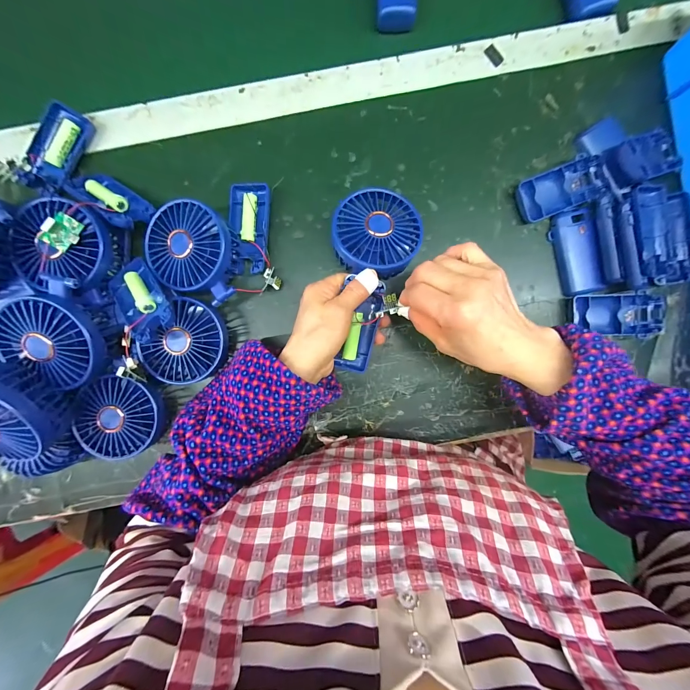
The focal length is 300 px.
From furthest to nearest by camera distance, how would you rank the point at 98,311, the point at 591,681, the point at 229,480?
the point at 98,311 > the point at 229,480 > the point at 591,681

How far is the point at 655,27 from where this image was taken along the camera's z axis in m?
0.32

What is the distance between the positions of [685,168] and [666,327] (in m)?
0.17

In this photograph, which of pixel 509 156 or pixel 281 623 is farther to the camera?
pixel 509 156

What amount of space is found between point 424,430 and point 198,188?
0.37 m

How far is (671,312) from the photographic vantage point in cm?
33.9

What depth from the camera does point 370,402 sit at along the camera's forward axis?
1.123 ft

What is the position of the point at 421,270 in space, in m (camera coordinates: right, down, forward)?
(0.063, -0.062, 0.245)

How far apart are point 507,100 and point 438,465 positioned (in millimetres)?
396

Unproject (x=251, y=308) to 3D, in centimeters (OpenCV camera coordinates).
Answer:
(-10.7, -4.2, 33.9)

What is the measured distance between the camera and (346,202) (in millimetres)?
291

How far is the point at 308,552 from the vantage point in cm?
18.6

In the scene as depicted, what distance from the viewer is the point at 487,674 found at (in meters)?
0.14

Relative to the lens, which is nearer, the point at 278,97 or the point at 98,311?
the point at 98,311

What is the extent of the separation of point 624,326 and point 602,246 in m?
0.10

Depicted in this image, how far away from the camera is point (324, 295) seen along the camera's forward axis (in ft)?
0.88

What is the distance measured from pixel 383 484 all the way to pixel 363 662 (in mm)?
100

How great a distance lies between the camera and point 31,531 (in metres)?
0.93

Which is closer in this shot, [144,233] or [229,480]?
[229,480]

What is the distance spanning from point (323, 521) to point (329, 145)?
36.5 centimetres

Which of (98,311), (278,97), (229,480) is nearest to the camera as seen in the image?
(229,480)

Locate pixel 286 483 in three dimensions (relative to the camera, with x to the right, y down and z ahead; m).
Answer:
(-0.044, 0.104, 0.224)

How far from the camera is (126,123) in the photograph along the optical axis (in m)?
0.33
